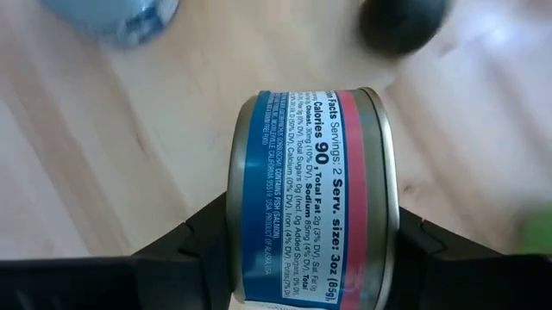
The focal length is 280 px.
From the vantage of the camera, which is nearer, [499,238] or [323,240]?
[323,240]

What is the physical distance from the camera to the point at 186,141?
0.644ft

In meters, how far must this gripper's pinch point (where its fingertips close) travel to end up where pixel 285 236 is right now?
0.038

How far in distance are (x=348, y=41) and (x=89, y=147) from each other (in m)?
0.201

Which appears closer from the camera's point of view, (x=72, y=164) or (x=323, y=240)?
(x=323, y=240)

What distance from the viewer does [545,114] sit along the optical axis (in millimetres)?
217

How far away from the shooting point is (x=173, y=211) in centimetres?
19.2

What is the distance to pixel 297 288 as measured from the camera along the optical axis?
0.249 feet

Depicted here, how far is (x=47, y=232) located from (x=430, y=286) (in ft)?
0.737

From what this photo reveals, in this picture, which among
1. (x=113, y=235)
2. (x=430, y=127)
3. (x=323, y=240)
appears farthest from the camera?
(x=430, y=127)

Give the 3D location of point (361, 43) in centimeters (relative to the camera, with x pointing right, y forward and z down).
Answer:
(6.6, 21.1, -8.3)

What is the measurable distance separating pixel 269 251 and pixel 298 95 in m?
0.050

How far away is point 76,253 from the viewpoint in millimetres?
185

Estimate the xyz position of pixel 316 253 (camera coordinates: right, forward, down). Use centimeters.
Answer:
(1.1, 7.2, 2.6)

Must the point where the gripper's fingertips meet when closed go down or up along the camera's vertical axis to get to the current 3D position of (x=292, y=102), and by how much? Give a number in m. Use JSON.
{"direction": "up", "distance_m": 0.034}

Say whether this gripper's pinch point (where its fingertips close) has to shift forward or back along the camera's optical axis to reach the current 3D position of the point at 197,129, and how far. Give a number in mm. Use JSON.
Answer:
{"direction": "forward", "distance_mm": 88}

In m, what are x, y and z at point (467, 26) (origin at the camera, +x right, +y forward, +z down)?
(0.153, 0.219, -0.100)

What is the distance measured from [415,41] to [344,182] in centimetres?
15.2

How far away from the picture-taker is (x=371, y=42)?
210 mm

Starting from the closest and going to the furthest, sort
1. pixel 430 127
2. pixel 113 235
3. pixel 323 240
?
pixel 323 240 → pixel 113 235 → pixel 430 127

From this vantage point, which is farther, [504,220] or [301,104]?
[504,220]

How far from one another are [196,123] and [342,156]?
0.146m

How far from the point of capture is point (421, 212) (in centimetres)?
20.4

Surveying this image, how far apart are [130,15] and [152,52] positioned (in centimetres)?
3.1

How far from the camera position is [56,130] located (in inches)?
7.51

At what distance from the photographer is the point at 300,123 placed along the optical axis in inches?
3.16

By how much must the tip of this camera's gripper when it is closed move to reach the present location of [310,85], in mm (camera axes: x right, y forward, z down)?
(16, 97, -68)
